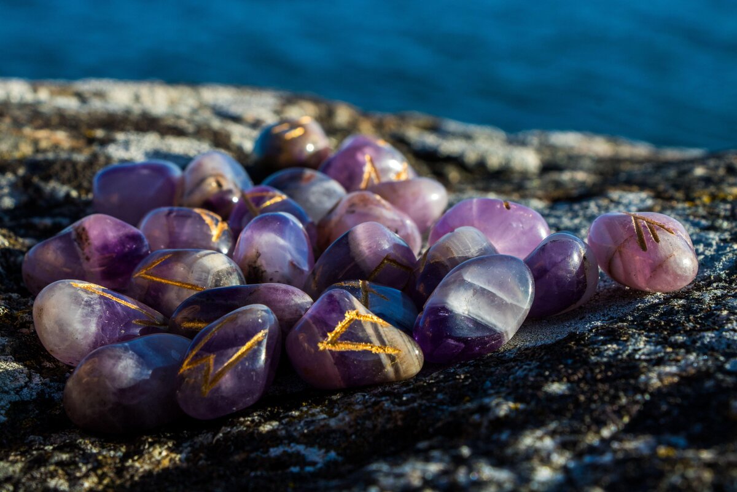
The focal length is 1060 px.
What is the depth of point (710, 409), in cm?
14.1
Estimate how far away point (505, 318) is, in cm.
17.0
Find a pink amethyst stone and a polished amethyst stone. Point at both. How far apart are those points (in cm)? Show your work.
Pink amethyst stone: at (349, 345), depth ≈ 16.4 cm
Polished amethyst stone: at (235, 299), depth ≈ 17.3 cm
Offset across the image ≈ 2.0 cm
Depth offset = 17.3 − 16.4 = 0.9 cm
Distance = √(offset across the image² + depth offset²) = √(2.0² + 0.9²) = 2.2 cm
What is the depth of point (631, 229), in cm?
18.8
